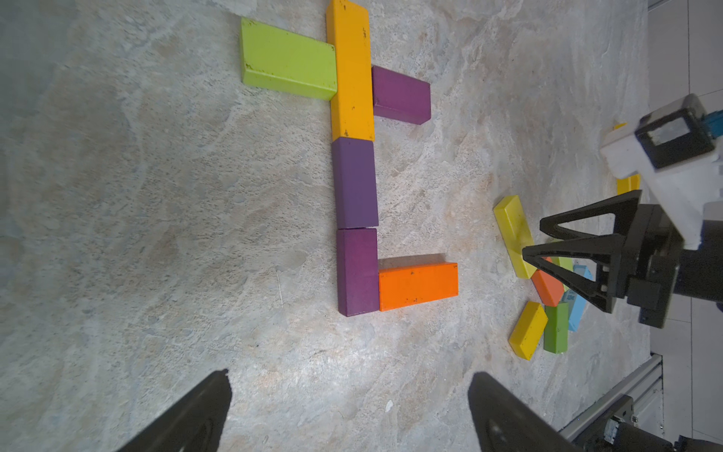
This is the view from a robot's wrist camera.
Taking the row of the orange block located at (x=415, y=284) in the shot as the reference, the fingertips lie below it.
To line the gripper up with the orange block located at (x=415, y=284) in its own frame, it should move 5.2 centimeters to the right and 3.8 centimeters down.
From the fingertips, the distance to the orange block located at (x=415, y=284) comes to 12.3 centimeters.
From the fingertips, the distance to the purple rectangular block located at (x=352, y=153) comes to 13.5 centimeters.
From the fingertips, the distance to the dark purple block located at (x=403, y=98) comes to 19.1 centimeters.
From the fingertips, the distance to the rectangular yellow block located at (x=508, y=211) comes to 25.2 centimeters.
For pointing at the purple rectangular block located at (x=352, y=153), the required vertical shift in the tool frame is up.
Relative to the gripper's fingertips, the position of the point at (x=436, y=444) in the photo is lower.
